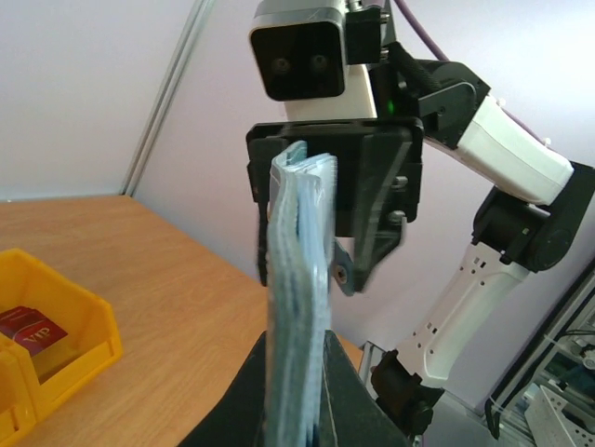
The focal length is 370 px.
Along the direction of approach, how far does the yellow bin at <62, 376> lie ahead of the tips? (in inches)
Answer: 7in.
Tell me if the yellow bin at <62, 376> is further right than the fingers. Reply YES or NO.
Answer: NO.
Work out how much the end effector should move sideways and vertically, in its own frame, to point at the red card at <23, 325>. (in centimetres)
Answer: Left 31cm, then down 21cm.
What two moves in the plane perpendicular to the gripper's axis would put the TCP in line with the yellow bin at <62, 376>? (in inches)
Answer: Left 9in, then down 9in.
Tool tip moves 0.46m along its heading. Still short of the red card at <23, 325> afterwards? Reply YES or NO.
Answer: NO.
